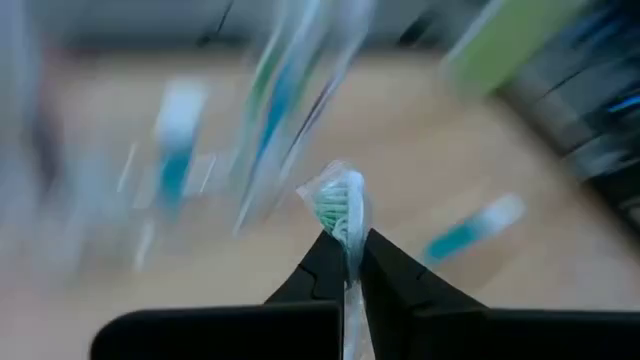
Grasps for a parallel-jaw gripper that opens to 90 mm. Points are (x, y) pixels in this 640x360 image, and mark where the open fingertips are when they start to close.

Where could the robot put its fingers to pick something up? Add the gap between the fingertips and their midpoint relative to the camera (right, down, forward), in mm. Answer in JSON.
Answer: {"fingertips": [[453, 215], [478, 254]], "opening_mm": 40, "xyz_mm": [131, 47, 295]}

